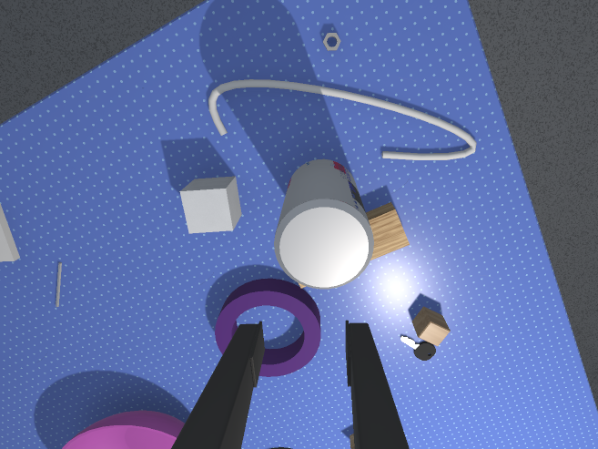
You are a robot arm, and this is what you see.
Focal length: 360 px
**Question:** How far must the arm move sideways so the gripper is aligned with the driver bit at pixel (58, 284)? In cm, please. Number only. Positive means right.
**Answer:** -27.0

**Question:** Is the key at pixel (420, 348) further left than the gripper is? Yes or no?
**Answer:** no

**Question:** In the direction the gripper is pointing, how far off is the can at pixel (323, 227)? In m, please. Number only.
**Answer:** 0.104

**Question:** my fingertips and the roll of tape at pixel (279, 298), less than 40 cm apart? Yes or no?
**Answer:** yes

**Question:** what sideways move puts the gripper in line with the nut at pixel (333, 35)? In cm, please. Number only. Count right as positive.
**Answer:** 1.3

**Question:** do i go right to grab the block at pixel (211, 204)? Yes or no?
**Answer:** no

